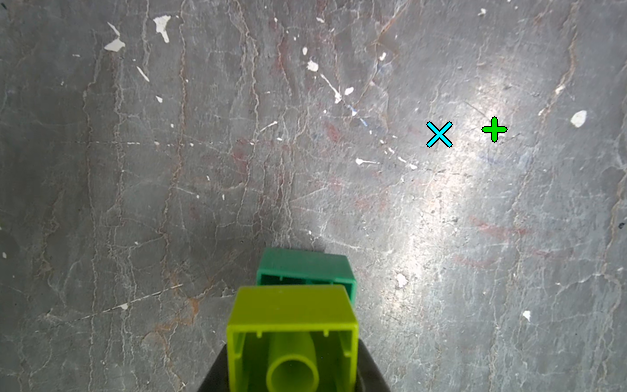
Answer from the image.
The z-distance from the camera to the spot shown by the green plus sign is 5.8 inches.
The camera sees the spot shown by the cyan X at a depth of 5.8 inches.
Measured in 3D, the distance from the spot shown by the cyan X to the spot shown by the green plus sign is 1.0 inches.
